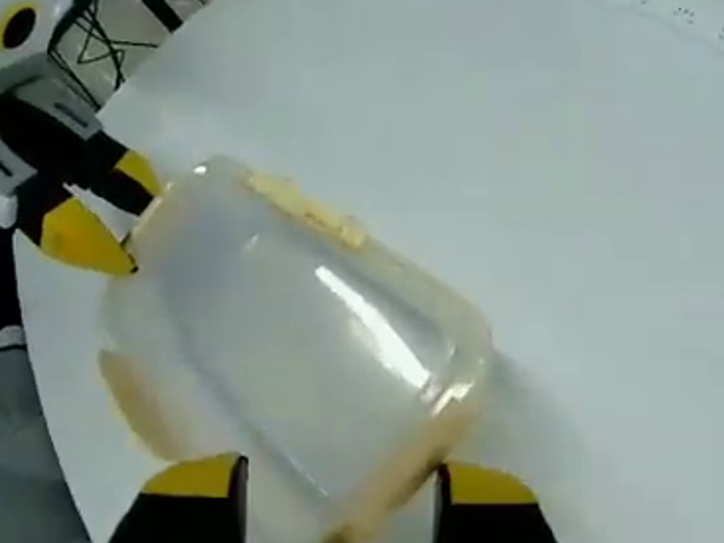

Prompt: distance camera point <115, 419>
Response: About 24 centimetres.

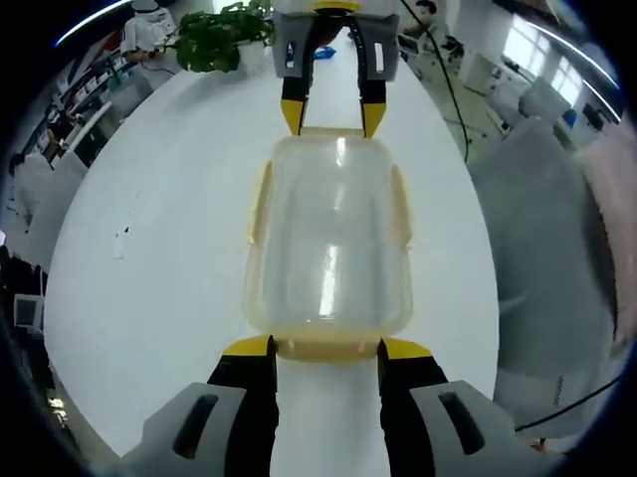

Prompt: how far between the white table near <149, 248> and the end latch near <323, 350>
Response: About 29 centimetres.

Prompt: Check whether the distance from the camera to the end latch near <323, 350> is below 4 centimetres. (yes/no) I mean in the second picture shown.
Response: No.

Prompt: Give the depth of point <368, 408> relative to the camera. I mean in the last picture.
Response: About 16 centimetres.

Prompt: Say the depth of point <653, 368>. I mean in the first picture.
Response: About 15 centimetres.

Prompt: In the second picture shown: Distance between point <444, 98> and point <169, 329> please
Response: About 292 centimetres.

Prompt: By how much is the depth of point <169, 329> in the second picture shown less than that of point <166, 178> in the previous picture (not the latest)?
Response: 14 centimetres.

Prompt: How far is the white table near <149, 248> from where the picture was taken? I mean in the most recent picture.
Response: About 23 centimetres.

